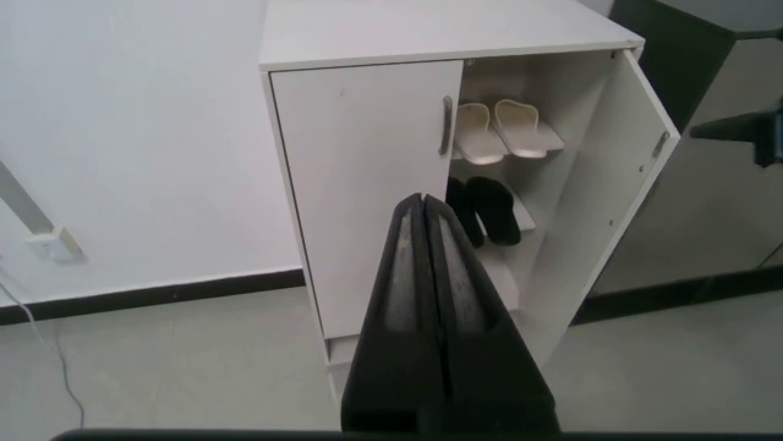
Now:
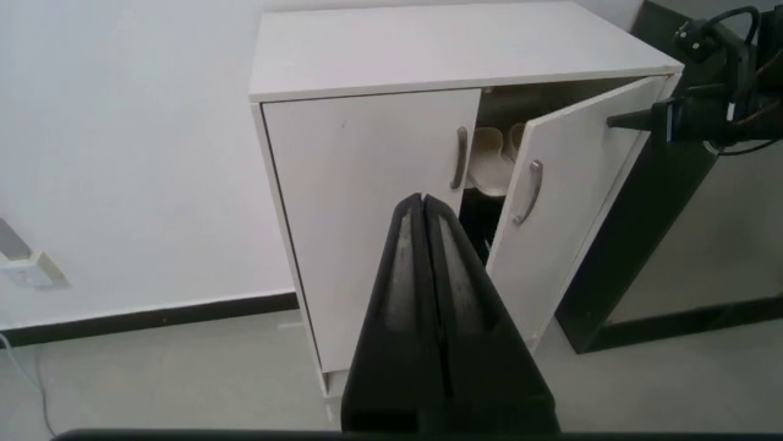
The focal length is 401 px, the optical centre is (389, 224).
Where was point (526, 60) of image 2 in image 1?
[504, 37]
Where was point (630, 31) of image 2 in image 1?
[606, 14]
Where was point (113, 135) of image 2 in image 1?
[132, 115]
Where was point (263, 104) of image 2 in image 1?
[272, 73]
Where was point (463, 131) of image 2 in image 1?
[448, 100]
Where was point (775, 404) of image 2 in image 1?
[751, 371]
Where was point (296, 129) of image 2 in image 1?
[302, 96]
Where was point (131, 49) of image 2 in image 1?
[150, 34]
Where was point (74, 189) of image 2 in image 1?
[95, 166]
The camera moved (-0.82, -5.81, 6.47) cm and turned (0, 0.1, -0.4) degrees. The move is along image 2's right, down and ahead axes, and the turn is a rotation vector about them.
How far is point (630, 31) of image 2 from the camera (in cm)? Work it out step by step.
In image 1: (606, 14)
Lens distortion: small
Without the rotation = (606, 14) rotated by (0, -0.1, 0.4) degrees = (607, 16)
Disparity in x = 607 − 630 = -23 px
Pixels from centre = 607 − 389 = 218 px
Depth = (focal length × move right − pixels from centre × move ahead) ÷ disparity = (401 × (-0.82) − 218 × 6.47) ÷ (-23) = (-328.82 − 1410.46) ÷ (-23) = -1739.28 ÷ (-23) = 75.6 cm
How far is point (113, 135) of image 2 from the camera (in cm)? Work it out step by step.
In image 1: (132, 115)
Lens distortion: small
Without the rotation = (132, 115) rotated by (0, -0.1, 0.4) degrees = (132, 113)
Disparity in y = 113 − 135 = -22 px
Pixels from centre = 113 − 224 = -111 px
Depth = (focal length × move down − pixels from centre × move ahead) ÷ disparity = (401 × (-5.81) − (-111) × 6.47) ÷ (-22) = (-2329.81 − (-718.17)) ÷ (-22) = -1611.64 ÷ (-22) = 73.3 cm
